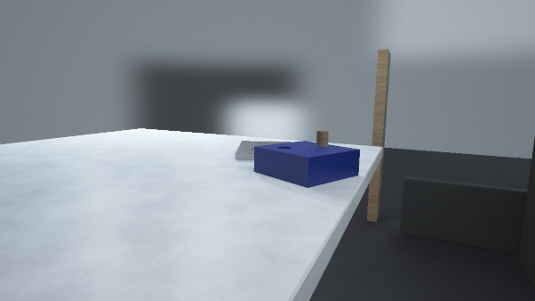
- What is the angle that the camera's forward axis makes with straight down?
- around 80 deg
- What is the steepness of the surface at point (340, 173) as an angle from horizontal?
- around 90 deg
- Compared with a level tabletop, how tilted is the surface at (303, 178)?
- around 90 deg
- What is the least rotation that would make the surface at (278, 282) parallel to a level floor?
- around 0 deg
